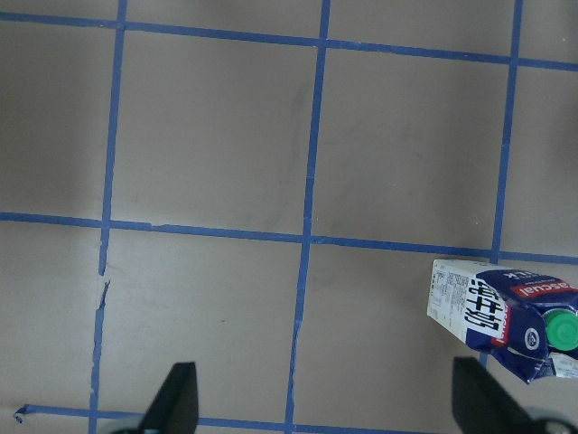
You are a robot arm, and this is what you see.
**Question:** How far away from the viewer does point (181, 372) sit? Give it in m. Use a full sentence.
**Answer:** In camera coordinates, point (181, 372) has a depth of 0.136 meters.

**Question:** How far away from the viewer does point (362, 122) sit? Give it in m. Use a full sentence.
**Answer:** In camera coordinates, point (362, 122) has a depth of 0.513 meters.

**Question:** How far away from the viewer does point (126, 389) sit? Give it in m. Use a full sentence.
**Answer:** In camera coordinates, point (126, 389) has a depth of 0.521 meters.

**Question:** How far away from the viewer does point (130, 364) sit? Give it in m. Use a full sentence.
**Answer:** In camera coordinates, point (130, 364) has a depth of 0.520 meters.

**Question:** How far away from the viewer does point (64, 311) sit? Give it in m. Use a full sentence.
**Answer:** In camera coordinates, point (64, 311) has a depth of 0.514 meters.

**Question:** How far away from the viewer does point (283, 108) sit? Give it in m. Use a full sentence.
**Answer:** In camera coordinates, point (283, 108) has a depth of 0.510 meters.

